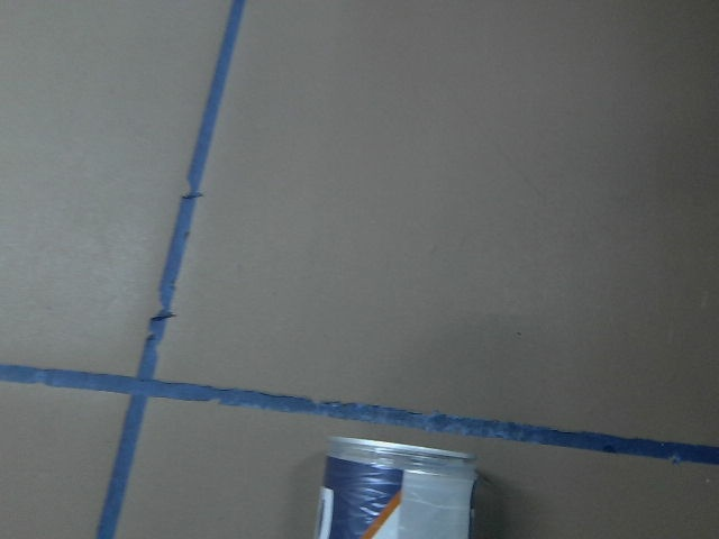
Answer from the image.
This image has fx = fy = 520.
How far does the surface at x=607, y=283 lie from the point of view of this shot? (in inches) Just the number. 13.1
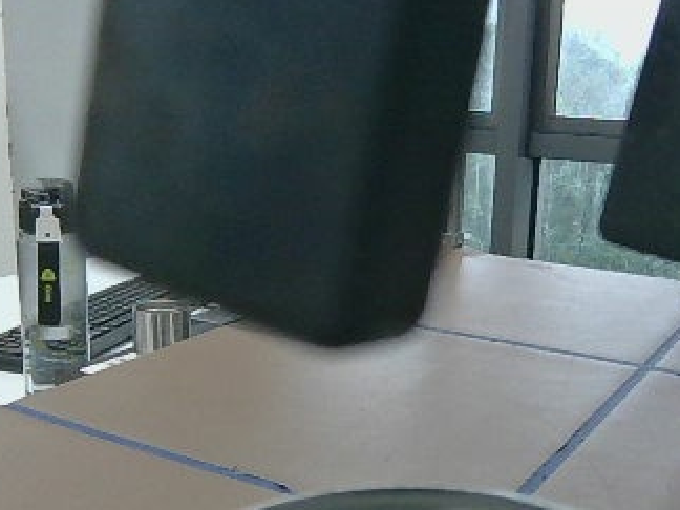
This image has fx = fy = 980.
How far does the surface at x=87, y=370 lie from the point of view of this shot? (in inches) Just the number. 40.8
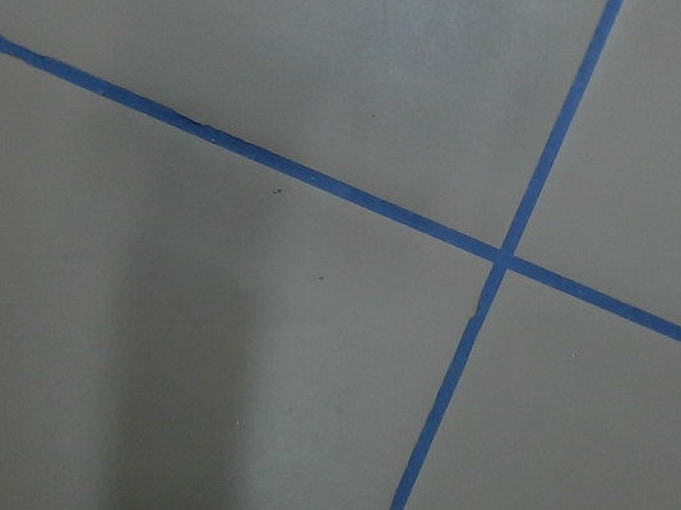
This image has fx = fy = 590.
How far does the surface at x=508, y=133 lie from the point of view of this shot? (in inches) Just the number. 15.4
